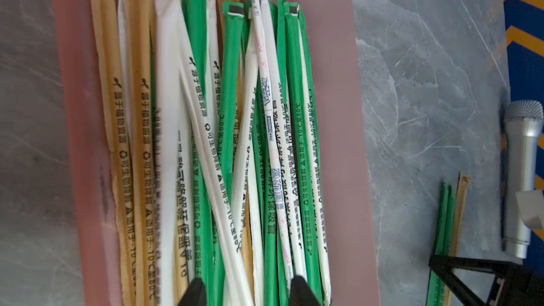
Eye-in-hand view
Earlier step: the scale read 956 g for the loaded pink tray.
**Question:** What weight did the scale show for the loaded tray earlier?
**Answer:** The scale showed 956 g for the loaded tray.

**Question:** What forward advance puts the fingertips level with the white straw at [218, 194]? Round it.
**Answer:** About 7cm.

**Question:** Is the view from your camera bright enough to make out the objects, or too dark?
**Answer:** Bright enough

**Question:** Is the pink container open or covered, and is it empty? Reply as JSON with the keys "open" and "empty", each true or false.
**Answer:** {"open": true, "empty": false}

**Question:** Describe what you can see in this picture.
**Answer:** A pink tray full of long, thin paper-wrapped sticks in green, white and tan sits on a grey marbled surface, with a few more sticks and a silver and white microphone-like object off to the right.

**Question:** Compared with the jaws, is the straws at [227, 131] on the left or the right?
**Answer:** Left.

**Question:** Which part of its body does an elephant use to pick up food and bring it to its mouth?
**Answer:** An elephant uses its trunk to pick up food and bring it to its mouth.

